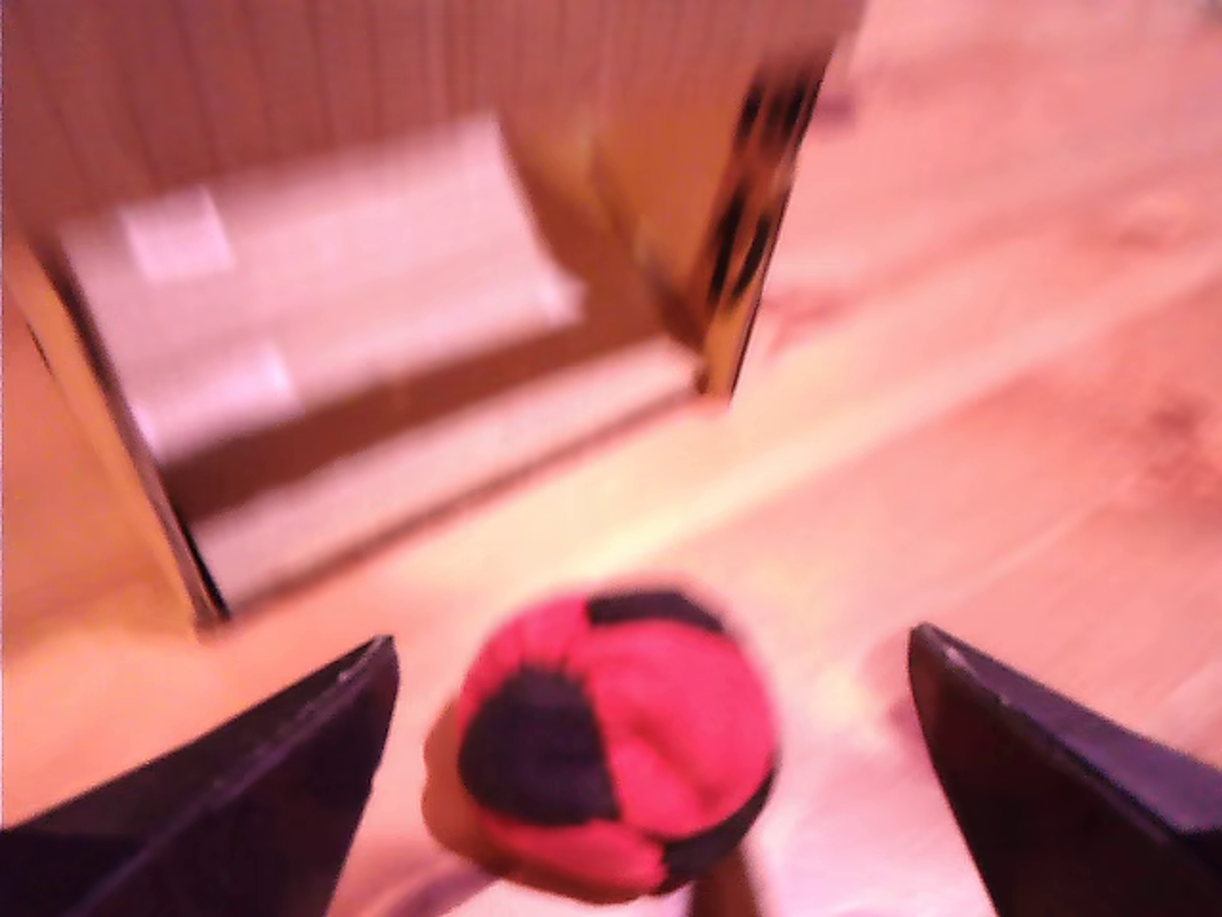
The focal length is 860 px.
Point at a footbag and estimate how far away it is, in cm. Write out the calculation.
Position in the image: (608, 747)
Endpoints: (460, 752), (776, 734)
Size in the image = sqrt((776 - 460)**2 + (752 - 734)**2) = 317 px
Real size ~ 5.7 cm
Distance from the camera = focal length * real size / size in the image = 860 * 5.7 / 317 = 15.5 cm
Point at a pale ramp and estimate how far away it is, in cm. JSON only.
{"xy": [327, 287], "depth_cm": 21.2}
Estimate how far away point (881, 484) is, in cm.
23.8
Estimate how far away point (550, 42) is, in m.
0.138
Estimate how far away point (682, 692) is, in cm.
14.9
